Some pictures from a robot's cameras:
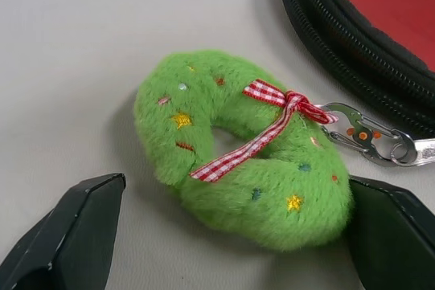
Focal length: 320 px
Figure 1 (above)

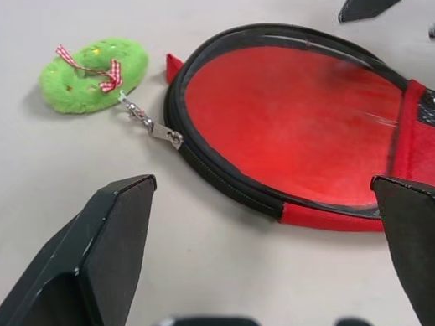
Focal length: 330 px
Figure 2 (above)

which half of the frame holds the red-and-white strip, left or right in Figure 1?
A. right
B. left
A. right
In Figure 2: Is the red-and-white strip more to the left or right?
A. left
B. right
A. left
